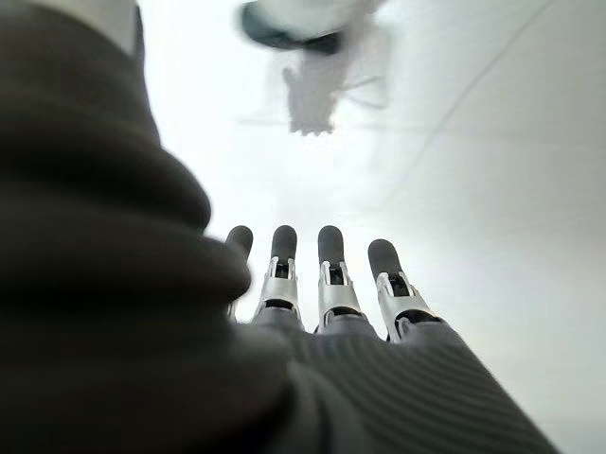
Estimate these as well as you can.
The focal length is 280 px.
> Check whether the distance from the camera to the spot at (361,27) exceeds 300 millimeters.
yes
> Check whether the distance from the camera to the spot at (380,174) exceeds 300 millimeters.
yes
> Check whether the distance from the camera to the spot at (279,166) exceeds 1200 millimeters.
no
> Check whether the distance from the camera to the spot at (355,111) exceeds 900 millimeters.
no
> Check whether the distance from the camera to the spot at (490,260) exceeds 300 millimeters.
yes
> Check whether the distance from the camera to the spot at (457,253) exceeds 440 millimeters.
yes
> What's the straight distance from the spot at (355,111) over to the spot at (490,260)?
392 millimeters
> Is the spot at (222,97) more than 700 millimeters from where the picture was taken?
no
